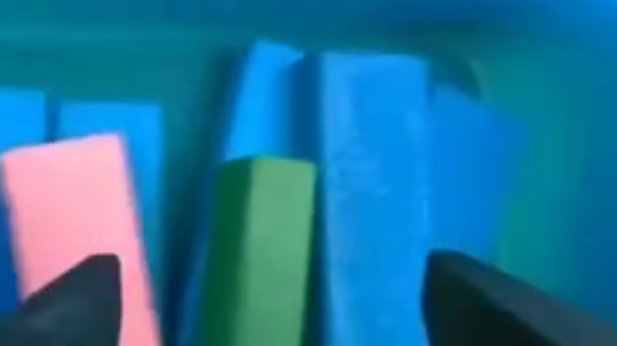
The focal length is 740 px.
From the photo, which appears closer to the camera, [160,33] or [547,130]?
[160,33]

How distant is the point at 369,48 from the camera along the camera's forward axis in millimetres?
194

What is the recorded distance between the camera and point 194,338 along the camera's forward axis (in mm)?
159

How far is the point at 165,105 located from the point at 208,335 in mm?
55

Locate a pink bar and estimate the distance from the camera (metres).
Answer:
[71,210], 0.142 metres

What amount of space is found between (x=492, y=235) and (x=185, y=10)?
0.097m

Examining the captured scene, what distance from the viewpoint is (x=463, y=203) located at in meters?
0.194

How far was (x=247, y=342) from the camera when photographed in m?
0.146

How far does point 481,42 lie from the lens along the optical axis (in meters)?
0.204

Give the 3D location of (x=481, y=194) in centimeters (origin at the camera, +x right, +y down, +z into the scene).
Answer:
(4.3, 0.6, 19.9)

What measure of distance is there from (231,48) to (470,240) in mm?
77

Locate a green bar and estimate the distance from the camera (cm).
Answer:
(256, 342), 14.7 cm

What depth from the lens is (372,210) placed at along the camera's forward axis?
0.567 ft

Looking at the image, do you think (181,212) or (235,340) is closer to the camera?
(235,340)

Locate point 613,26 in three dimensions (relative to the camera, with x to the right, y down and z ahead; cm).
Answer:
(7.1, -3.5, 18.7)

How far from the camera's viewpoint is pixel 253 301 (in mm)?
148

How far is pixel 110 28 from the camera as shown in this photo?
165 mm

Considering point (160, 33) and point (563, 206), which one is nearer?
point (160, 33)

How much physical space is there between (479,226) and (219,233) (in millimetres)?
73
